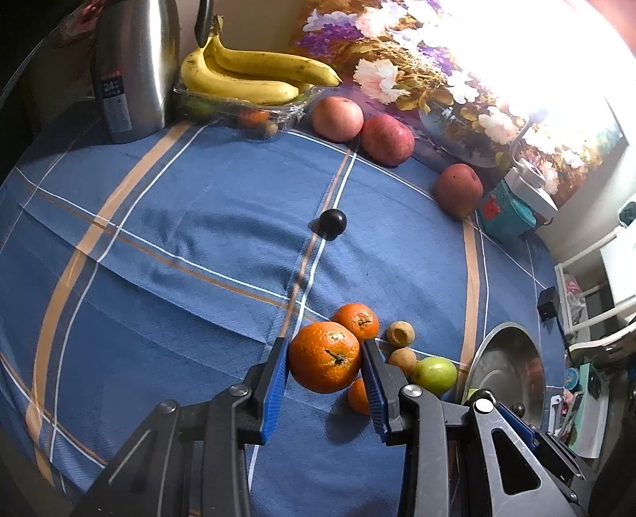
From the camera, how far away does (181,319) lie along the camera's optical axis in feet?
0.568

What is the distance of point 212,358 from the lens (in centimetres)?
17.1

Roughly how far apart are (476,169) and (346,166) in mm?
250

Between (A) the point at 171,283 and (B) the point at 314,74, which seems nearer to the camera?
(A) the point at 171,283

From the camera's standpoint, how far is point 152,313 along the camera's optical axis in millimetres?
166

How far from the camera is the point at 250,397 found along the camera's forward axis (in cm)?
7.4

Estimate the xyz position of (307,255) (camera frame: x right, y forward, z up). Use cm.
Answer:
(-1.4, 22.7, 2.3)

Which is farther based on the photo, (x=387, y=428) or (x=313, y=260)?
(x=313, y=260)

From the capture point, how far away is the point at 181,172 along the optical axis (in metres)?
0.220

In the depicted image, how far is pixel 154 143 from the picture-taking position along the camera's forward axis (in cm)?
22.3

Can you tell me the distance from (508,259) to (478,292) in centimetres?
15.6

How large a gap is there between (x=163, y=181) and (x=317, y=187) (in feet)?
0.578

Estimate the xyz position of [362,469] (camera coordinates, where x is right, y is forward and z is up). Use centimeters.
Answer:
(3.6, 16.8, -17.0)

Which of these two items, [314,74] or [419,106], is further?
[419,106]

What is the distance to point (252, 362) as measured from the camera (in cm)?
18.0

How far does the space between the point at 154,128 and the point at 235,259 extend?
24.0 cm

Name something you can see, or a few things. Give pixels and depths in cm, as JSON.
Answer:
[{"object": "bright orange", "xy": [324, 355], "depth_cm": 10.4}]

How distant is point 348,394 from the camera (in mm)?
179
